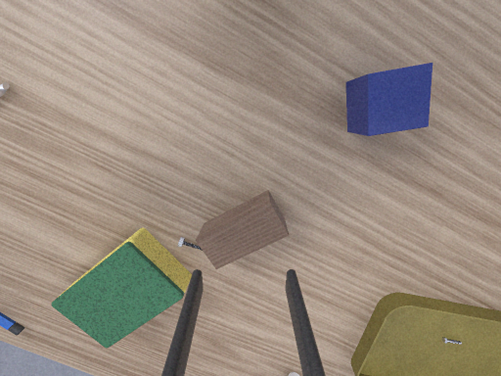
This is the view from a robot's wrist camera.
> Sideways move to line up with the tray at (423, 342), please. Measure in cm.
right: 19.6 centimeters
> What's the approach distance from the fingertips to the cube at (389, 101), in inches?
about 2.0 inches
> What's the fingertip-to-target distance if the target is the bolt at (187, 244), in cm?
about 10.4 centimeters
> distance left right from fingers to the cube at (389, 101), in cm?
right: 9.3 centimeters
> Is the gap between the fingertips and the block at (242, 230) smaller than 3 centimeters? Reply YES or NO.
NO
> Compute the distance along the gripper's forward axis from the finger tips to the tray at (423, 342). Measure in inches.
about 2.5 inches
